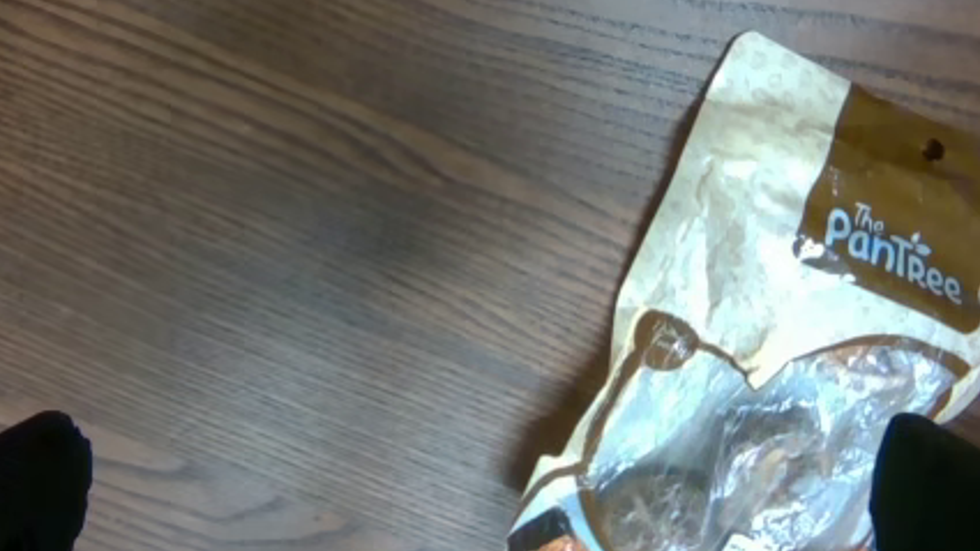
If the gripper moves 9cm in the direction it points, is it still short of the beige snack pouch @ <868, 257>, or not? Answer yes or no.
yes

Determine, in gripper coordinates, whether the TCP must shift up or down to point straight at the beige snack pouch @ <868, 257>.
down

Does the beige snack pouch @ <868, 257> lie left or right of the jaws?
right

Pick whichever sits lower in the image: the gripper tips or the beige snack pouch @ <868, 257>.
the gripper tips

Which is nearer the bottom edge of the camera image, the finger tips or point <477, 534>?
point <477, 534>

